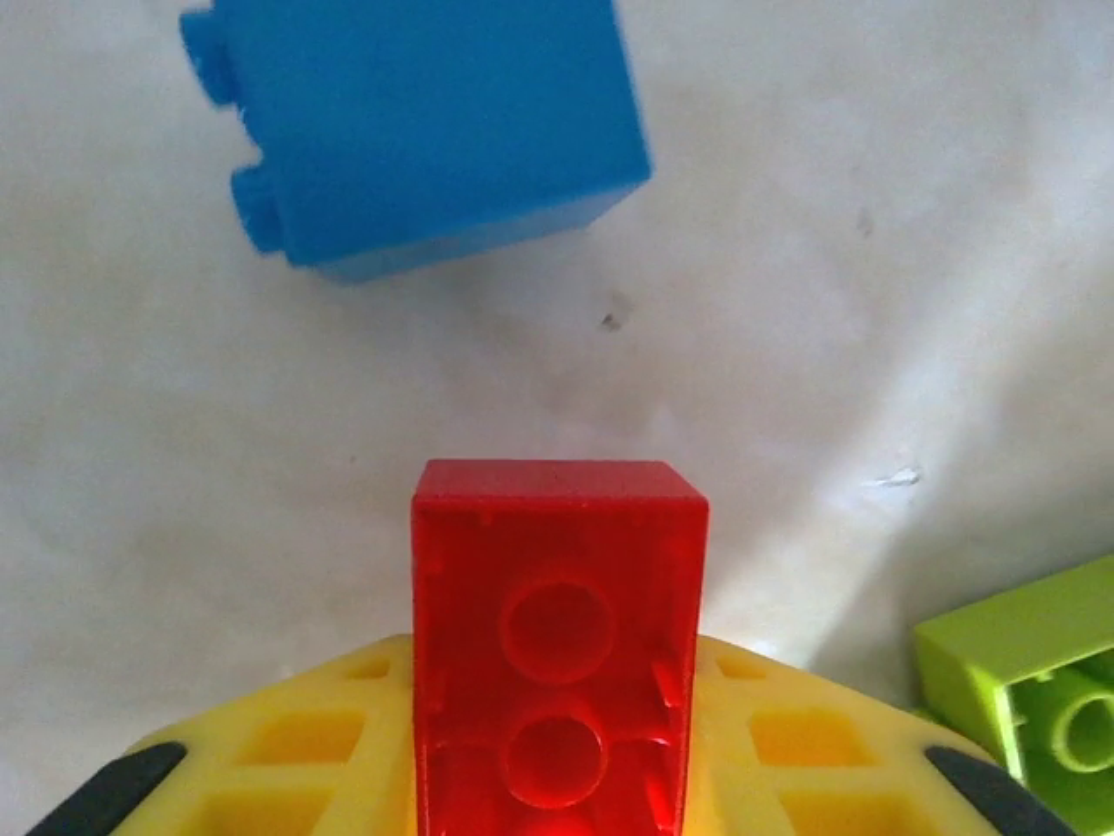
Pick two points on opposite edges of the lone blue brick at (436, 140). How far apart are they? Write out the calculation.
Actual span: about 4.0 cm
Edges: (253, 140), (646, 140)
Span in pixels = 646 - 253 = 393 px
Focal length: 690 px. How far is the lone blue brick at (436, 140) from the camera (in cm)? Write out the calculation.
Distance = focal length * actual span / span in pixels = 690 * 4.0 / 393 = 7.0 cm
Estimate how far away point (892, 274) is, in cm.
11.1
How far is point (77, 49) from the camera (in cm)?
9.0
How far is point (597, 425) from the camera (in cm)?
10.7
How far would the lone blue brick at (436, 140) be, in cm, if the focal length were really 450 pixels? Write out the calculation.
Distance = focal length * actual span / span in pixels = 450 * 4.0 / 393 = 4.6 cm
